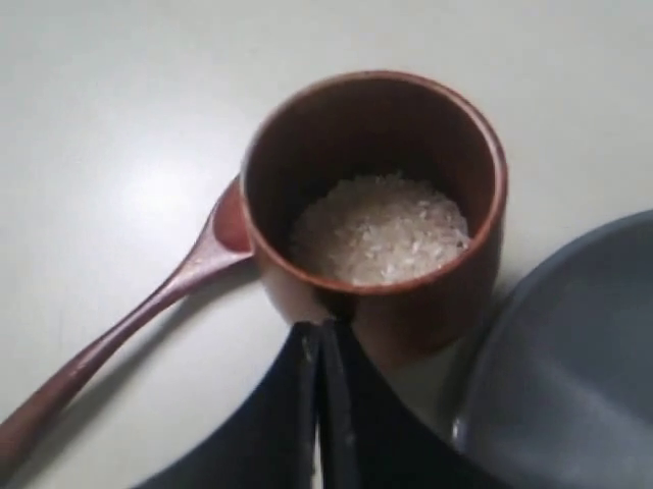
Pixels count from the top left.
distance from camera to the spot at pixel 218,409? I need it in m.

0.18

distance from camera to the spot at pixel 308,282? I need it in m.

0.12

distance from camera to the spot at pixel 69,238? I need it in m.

0.22

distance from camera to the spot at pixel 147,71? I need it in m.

0.26

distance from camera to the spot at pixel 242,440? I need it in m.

0.07

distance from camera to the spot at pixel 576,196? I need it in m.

0.20

